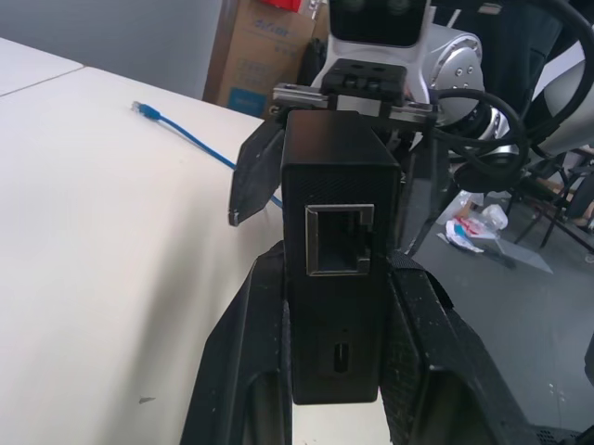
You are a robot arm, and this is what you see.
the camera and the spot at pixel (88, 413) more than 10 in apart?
no
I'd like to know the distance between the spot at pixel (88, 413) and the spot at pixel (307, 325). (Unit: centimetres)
13.4 cm or so.
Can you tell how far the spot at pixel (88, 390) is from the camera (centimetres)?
It's about 16.3 cm away.
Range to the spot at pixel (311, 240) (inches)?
The spot at pixel (311, 240) sits about 2.9 in away.
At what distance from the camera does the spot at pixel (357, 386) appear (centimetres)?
About 8.2 cm from the camera.
